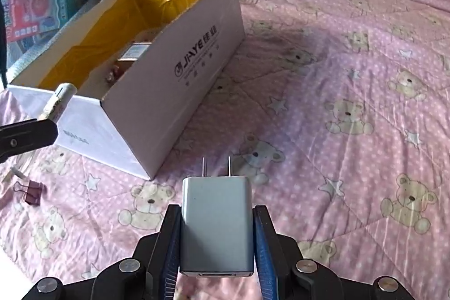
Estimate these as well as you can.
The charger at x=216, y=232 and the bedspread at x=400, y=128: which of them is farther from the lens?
bedspread

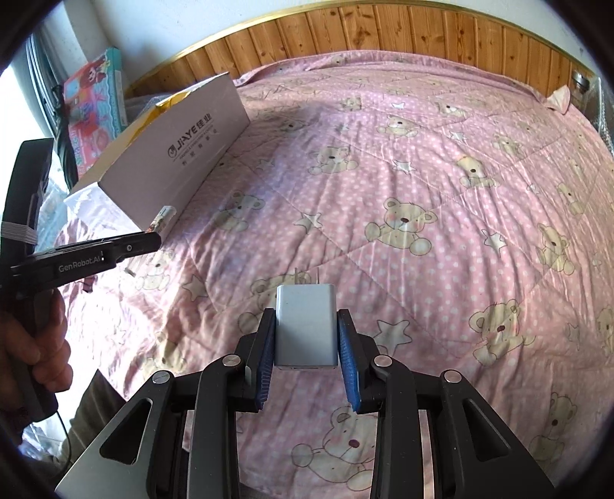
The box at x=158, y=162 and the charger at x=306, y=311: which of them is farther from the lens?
box

